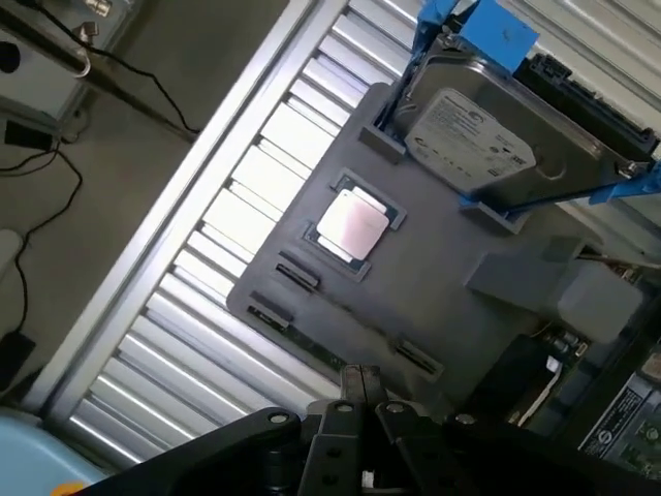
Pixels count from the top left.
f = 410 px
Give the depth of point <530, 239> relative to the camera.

The camera is 30.8 cm from point <530, 239>.

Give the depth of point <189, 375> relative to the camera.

The camera is 32.0 cm from point <189, 375>.

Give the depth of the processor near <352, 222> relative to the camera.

The camera is 29.3 cm from the processor near <352, 222>.

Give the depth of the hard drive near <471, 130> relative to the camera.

The camera is 20.6 cm from the hard drive near <471, 130>.

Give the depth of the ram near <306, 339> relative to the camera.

The camera is 30.2 cm from the ram near <306, 339>.

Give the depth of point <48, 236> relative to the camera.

The camera is 117.6 cm from point <48, 236>.

